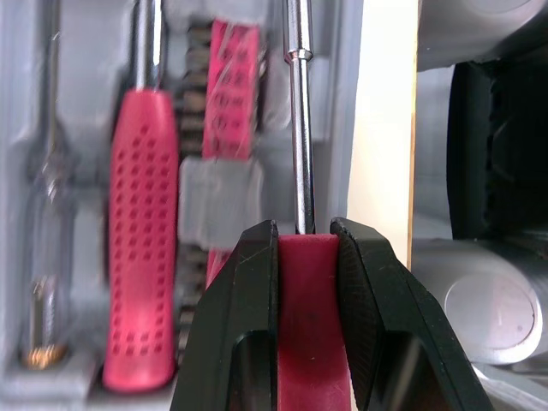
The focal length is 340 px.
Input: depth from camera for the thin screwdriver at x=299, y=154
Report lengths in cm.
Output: 10.3 centimeters
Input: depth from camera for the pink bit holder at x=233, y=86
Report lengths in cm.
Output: 11.7 centimeters
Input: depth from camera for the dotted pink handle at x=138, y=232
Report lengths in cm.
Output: 11.3 centimeters
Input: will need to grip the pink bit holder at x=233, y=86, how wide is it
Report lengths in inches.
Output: 0.7 inches
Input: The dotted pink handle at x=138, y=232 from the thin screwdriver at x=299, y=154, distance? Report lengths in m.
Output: 0.060 meters
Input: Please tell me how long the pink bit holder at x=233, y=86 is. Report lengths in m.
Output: 0.047 meters
